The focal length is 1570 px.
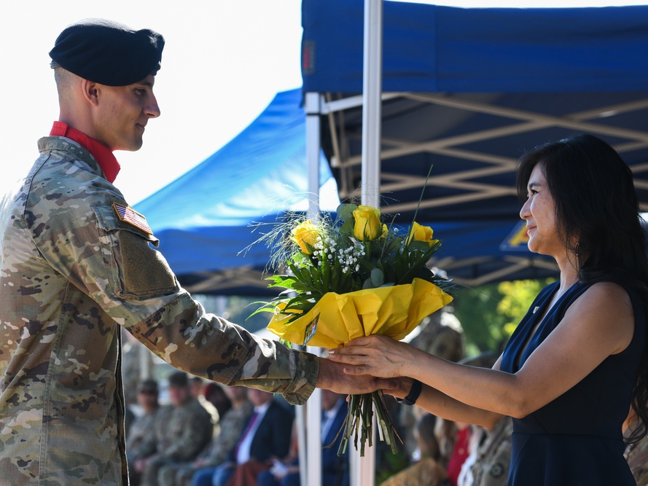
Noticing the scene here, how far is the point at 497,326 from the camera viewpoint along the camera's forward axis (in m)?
57.3

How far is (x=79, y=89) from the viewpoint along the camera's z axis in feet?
16.1

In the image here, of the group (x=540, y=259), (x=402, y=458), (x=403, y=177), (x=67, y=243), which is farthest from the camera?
(x=540, y=259)

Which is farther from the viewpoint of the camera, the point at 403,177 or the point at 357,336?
the point at 403,177

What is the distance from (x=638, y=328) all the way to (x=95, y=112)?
1.82m

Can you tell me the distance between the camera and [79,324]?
4.48 meters

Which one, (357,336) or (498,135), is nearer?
(357,336)

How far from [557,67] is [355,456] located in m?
2.06

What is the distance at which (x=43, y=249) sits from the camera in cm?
439

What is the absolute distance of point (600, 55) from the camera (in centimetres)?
710

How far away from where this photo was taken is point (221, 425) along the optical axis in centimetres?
1931

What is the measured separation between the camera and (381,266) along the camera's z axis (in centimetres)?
536

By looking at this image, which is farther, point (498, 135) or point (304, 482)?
point (304, 482)

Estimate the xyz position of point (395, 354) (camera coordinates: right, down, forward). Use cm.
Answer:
(24, 37, 526)

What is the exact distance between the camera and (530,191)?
5429mm

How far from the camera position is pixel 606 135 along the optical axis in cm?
1092

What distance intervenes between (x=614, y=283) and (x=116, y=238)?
1.55 meters

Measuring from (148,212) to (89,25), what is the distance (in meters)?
7.54

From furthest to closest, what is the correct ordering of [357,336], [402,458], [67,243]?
1. [402,458]
2. [357,336]
3. [67,243]

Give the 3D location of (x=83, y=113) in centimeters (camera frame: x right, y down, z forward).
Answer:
(-76, -41, 496)

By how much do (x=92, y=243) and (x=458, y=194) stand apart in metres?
9.90

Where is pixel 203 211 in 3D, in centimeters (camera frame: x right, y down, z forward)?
(-90, -23, 1175)

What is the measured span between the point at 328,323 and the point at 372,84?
2038 millimetres
